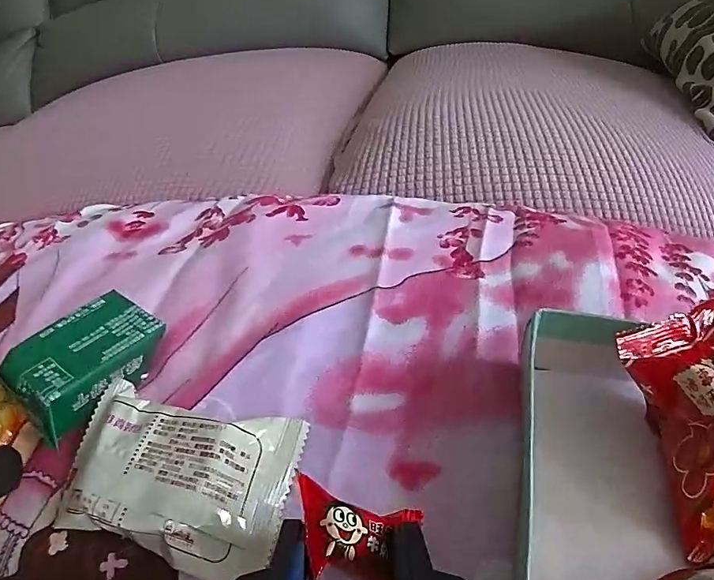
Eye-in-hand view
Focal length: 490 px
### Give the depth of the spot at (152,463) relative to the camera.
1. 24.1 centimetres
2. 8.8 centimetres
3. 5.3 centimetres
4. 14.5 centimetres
4

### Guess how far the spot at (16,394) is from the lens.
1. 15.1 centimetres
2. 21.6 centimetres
1

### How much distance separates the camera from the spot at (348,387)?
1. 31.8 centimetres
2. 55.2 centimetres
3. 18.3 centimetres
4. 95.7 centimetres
3

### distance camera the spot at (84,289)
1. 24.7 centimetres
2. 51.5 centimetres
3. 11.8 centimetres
1

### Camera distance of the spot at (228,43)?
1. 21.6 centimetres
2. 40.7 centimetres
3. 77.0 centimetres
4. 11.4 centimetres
3

